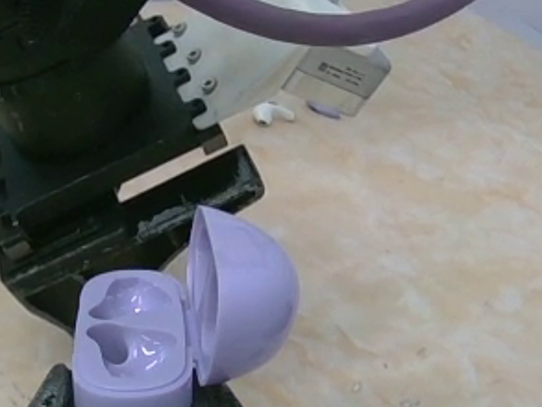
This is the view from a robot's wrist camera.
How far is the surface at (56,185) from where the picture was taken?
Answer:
about 242mm
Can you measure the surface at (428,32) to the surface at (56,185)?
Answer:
about 577mm
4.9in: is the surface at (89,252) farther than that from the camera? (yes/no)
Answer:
yes
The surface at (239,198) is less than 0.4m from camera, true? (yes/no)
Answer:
yes
